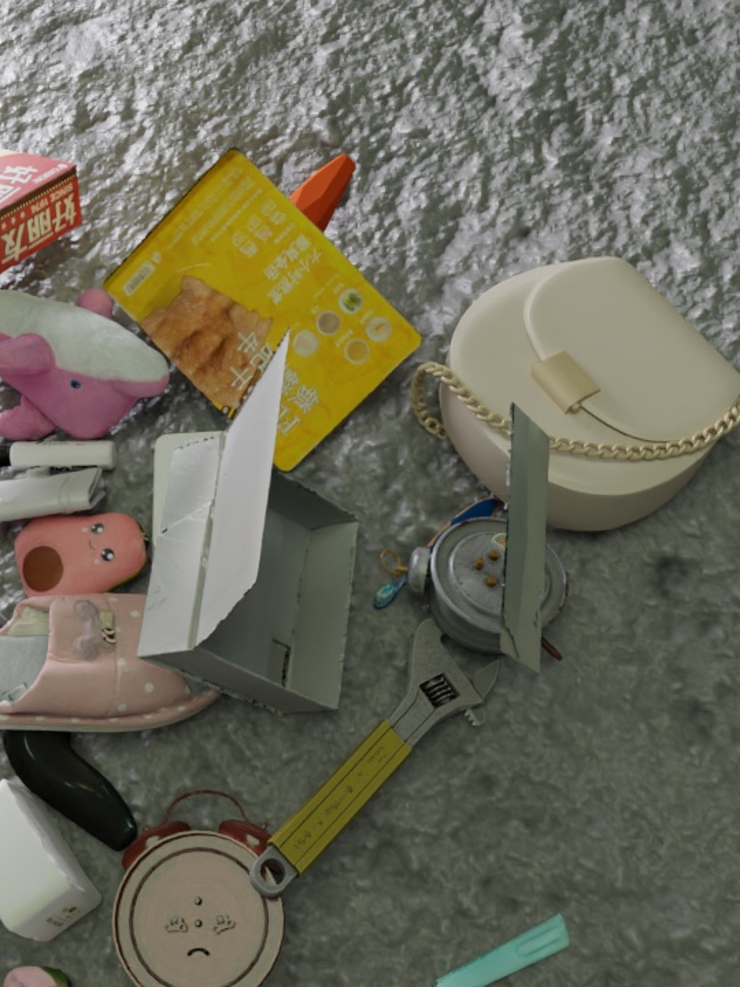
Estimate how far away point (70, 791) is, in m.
0.93
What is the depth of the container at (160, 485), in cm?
102.8
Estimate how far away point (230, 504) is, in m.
0.76
